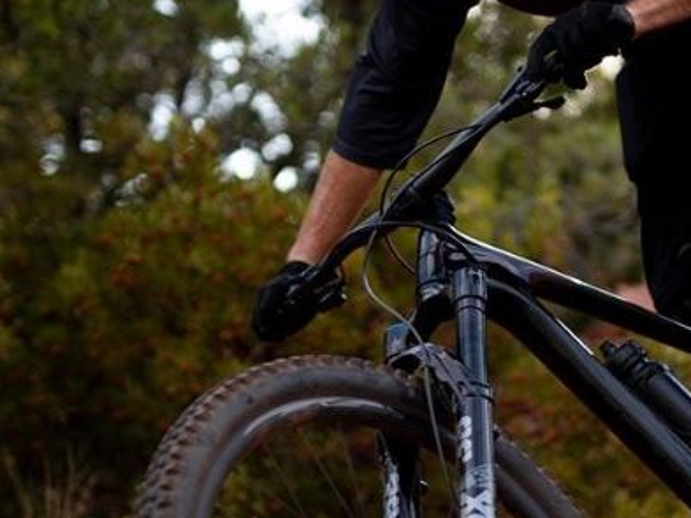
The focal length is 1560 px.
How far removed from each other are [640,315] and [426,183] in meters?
0.57

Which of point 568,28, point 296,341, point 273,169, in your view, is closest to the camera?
point 568,28

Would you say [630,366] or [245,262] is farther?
[245,262]

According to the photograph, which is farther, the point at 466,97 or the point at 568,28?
the point at 466,97

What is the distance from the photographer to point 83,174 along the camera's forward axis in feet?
23.9

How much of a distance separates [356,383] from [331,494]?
2.83m

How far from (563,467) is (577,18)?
3353 mm

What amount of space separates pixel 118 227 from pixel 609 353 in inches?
135

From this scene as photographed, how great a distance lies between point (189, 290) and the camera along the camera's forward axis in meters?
6.08

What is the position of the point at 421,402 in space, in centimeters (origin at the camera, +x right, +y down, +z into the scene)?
(14, 26, 280)

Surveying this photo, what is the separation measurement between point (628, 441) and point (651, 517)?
2.66m

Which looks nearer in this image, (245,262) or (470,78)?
(245,262)

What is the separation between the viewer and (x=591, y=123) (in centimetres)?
859

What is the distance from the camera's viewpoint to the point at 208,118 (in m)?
7.77

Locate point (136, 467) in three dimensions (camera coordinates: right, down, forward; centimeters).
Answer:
(-87, 87, 657)

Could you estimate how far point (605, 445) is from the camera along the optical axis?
602cm

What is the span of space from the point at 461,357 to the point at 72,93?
493cm

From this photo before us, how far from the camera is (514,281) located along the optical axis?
2.97m

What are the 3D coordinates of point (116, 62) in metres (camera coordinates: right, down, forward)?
(-1.11, -0.96, 7.71)

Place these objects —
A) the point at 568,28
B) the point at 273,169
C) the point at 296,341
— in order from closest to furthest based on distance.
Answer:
the point at 568,28 < the point at 296,341 < the point at 273,169

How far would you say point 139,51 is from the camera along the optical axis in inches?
312

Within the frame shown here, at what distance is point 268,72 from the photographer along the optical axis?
8020 mm

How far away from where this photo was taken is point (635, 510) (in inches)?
221
